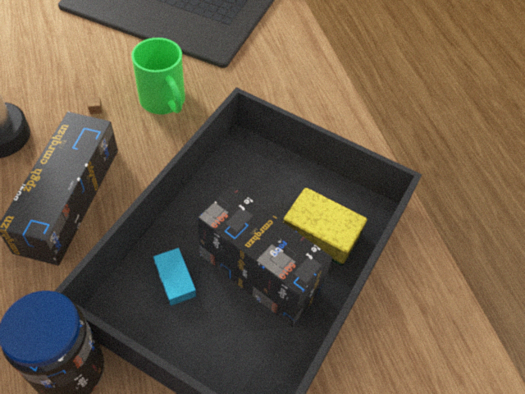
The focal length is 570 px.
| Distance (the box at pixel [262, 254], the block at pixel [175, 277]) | 5.2 in |
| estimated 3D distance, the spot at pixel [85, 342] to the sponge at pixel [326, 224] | 13.3 in |
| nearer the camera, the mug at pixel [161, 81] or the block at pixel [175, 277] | The block |
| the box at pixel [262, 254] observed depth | 26.1 in |
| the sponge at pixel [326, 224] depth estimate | 29.8 in |
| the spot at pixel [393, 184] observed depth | 31.8 in |
